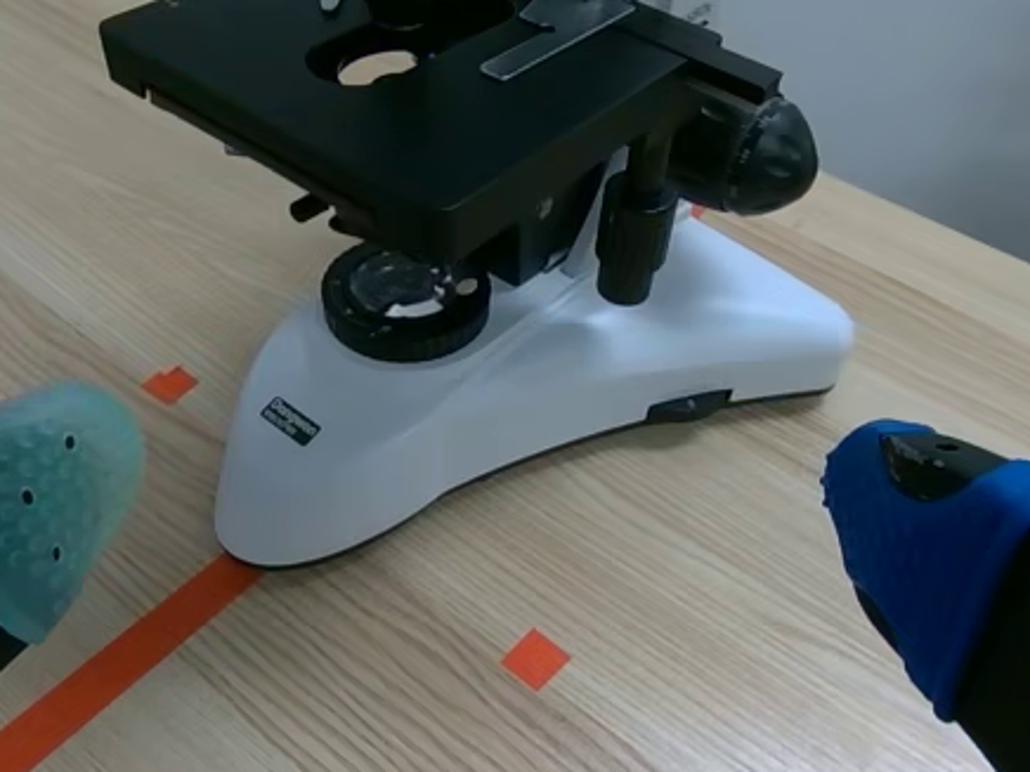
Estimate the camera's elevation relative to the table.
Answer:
0.322m
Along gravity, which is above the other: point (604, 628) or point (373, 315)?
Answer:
point (373, 315)
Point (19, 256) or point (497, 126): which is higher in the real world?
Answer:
point (497, 126)
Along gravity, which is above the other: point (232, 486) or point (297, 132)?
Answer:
point (297, 132)
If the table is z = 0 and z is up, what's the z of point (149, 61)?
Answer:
0.186m
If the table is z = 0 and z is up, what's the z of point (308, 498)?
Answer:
0.043m
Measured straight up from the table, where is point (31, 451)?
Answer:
0.244m
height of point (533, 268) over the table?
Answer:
0.081m
